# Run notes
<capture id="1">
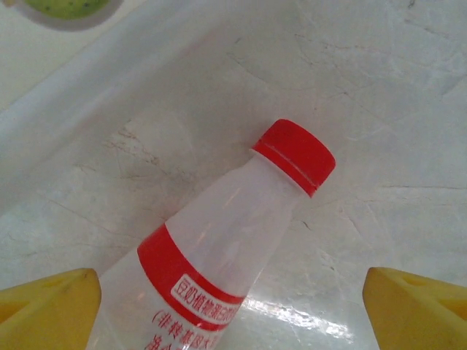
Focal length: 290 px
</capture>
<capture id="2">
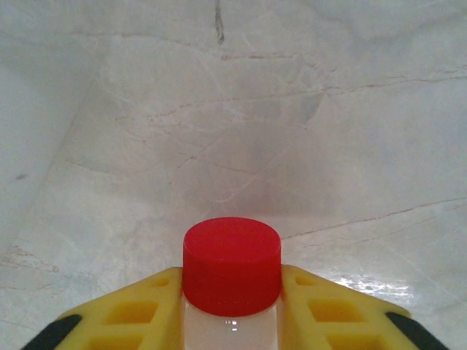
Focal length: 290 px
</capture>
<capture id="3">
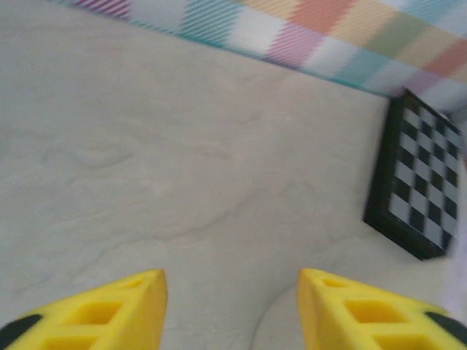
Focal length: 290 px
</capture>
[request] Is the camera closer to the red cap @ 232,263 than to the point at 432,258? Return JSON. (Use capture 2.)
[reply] {"value": true}
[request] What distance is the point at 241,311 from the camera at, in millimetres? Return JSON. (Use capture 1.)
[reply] {"value_mm": 147}
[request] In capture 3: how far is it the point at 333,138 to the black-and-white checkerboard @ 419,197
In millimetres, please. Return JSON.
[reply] {"value_mm": 191}
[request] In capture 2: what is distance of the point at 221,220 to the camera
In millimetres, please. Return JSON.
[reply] {"value_mm": 99}
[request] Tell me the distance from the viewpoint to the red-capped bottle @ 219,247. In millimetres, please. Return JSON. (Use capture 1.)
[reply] {"value_mm": 100}
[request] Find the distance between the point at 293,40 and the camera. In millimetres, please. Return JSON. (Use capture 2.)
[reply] {"value_mm": 94}
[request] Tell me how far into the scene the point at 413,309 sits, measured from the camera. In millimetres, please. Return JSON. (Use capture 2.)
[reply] {"value_mm": 116}
